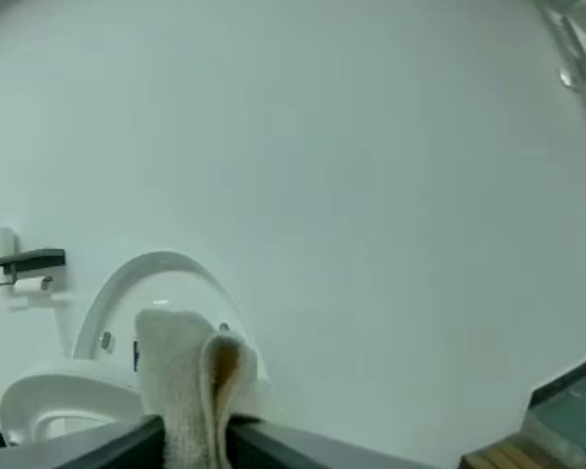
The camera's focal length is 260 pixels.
Q1. How far back is the point at x=298, y=79 relative to the point at x=242, y=428, as seen by the camera? Use a full sentence.
A1. The offset in depth of the point at x=298, y=79 relative to the point at x=242, y=428 is 68.6 centimetres.

Q2. Check whether the distance from the camera to the point at x=285, y=70 is below 60 centimetres.
A2. no

Q3. Depth comparison between the point at x=150, y=140 and the point at x=358, y=121: which is farther? Use a full sentence.
A3. Out of the point at x=150, y=140 and the point at x=358, y=121, the one further from the camera is the point at x=358, y=121.

